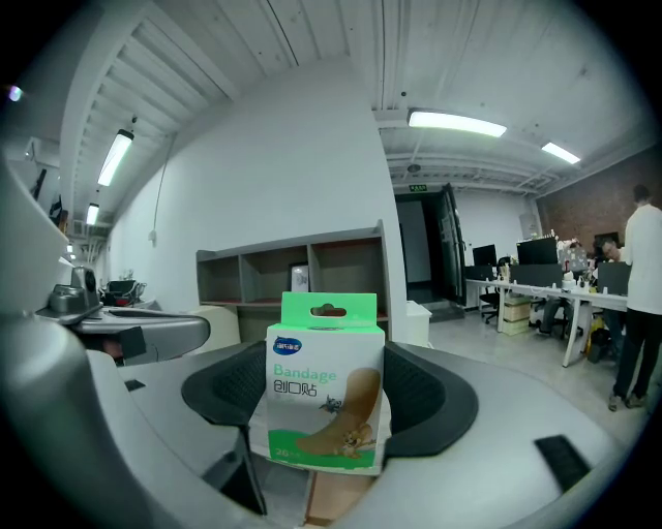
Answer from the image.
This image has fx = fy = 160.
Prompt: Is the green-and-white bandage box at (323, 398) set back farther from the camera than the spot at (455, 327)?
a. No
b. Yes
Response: a.

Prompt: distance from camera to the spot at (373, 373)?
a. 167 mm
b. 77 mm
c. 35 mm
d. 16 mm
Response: b.

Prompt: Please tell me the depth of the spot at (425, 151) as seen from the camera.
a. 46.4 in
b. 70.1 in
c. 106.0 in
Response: b.

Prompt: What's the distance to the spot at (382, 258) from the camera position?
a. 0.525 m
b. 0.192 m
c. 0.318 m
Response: a.

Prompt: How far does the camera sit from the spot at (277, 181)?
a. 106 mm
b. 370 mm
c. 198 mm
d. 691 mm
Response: d.

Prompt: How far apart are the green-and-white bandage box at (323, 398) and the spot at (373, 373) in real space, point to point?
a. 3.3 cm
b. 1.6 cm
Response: a.

